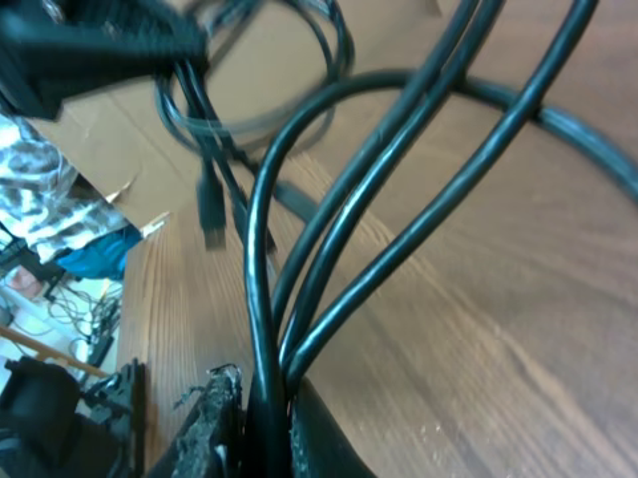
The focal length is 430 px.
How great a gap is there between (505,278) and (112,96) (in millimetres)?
739

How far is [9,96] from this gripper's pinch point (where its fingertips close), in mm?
187

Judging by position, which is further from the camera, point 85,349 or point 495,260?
point 85,349

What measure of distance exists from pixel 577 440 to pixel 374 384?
0.146 meters

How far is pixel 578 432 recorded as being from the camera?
0.282 m

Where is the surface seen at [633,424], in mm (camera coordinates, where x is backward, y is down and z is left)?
(-272, 109, -183)

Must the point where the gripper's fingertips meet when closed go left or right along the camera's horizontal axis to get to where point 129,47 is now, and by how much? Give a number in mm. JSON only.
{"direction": "left", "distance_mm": 72}

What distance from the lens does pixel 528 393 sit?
1.021 feet

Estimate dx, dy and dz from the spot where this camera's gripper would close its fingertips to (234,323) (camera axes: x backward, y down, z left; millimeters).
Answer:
(-441, 72, 96)

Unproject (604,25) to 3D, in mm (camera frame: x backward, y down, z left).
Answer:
(-556, -258, -343)

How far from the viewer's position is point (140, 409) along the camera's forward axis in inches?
19.69

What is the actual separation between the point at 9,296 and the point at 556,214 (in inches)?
123.81

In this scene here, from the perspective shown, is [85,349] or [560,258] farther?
[85,349]

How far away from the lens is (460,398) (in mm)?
332

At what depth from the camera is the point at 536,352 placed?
0.328 metres

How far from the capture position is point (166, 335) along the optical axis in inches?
23.58

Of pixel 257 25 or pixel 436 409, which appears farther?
pixel 257 25

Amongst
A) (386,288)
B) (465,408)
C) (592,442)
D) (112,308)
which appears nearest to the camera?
(592,442)

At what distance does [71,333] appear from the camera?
102.13 inches

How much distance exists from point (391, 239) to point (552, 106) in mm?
231

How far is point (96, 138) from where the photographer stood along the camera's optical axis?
31.35 inches

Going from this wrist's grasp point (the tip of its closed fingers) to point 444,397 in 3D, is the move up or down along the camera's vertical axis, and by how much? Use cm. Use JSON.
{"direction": "down", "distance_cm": 8.6}

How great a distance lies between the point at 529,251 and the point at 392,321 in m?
0.132

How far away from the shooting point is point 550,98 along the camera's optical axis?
1.695ft

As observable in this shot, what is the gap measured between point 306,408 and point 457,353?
0.309 meters

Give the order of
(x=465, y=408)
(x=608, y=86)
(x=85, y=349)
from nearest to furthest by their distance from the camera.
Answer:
1. (x=465, y=408)
2. (x=608, y=86)
3. (x=85, y=349)

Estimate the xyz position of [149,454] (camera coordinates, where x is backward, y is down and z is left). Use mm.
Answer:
(-453, 236, 185)
